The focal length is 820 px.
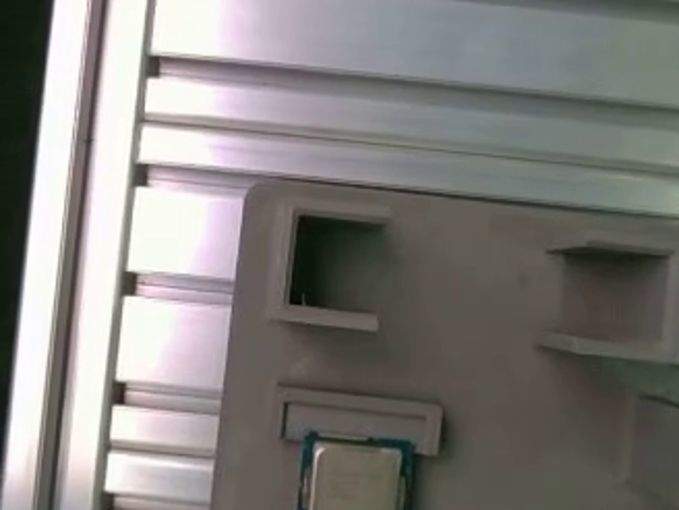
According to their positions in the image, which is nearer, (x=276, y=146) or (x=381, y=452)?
(x=381, y=452)

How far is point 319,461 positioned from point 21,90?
39.94 inches

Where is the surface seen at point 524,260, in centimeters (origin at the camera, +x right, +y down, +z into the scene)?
(6.5, 0.2, 29.6)

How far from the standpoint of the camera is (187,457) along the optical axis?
294mm

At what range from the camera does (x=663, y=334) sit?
0.261 metres

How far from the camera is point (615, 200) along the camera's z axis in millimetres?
306

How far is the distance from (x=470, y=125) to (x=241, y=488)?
0.154 metres

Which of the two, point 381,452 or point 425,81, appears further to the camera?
point 425,81

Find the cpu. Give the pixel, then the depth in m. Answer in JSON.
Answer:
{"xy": [355, 490], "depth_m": 0.275}

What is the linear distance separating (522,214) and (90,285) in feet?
0.517

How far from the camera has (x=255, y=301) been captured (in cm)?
28.9

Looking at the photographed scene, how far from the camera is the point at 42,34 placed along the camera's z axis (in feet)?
3.730

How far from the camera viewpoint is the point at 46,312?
290 mm

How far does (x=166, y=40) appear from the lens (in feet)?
0.972

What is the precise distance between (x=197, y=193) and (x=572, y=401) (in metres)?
0.153

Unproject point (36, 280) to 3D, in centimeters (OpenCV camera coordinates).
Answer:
(-11.0, 0.9, 29.0)

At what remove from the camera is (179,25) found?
0.297m
